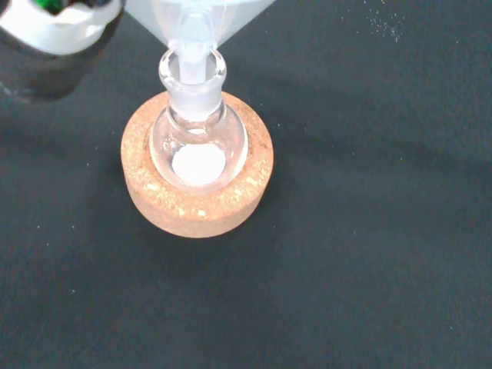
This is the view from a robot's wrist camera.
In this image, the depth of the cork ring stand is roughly 8.9 inches.
